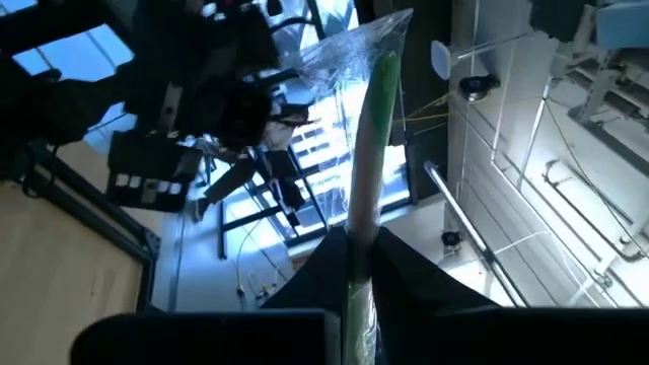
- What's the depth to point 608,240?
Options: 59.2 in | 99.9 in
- 99.9 in
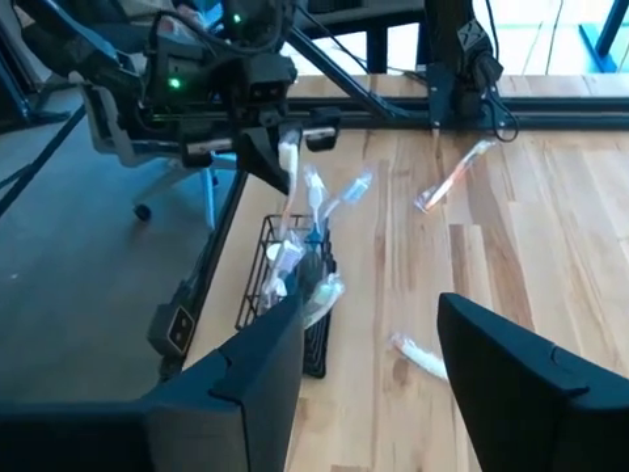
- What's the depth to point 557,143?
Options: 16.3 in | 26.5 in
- 26.5 in
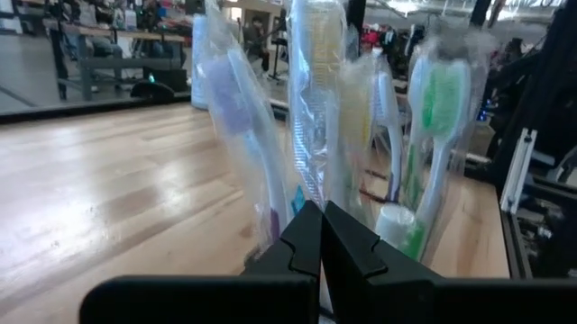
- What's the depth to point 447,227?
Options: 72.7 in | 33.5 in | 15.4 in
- 15.4 in
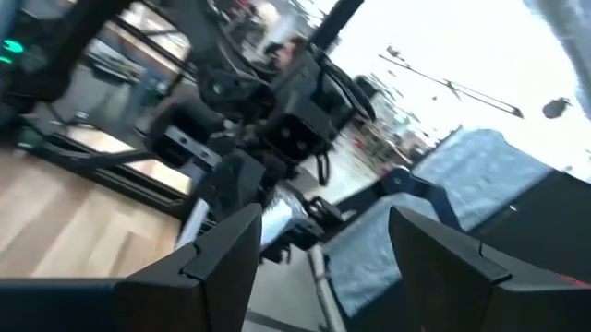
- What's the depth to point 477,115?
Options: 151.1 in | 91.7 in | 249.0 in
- 151.1 in
